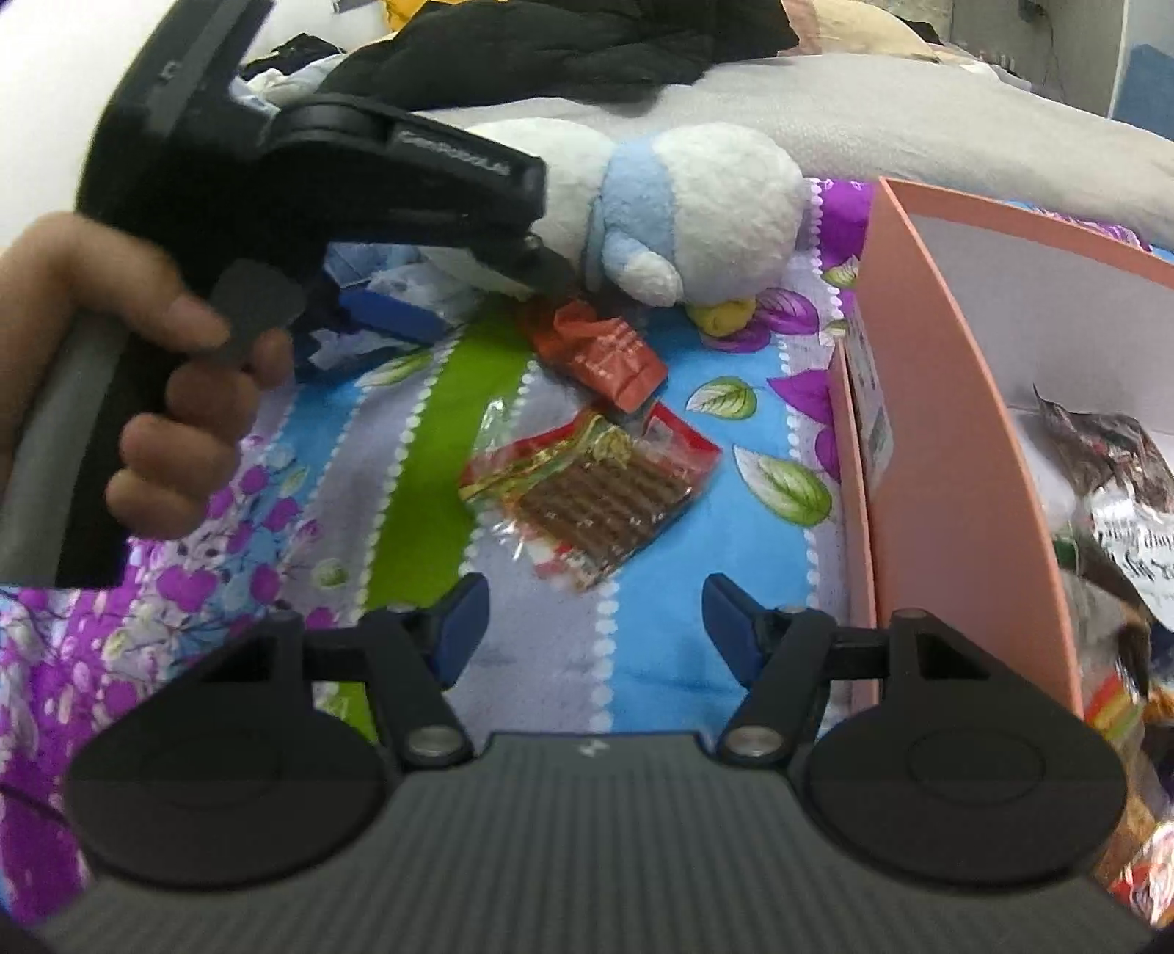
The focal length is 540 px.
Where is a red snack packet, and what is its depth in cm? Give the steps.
Pixel: (605, 356)
Edge pixels: (573, 377), (611, 318)
Apparent size = sqrt((611 - 573)**2 + (377 - 318)**2) = 70 px
Physical size ~ 3.5 cm
Depth = focal length * physical size / apparent size = 540 * 3.5 / 70 = 27.0 cm
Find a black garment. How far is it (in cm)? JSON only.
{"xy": [478, 51], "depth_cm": 46.0}
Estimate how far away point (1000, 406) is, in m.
0.092
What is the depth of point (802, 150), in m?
0.349
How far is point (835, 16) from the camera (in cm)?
65.7
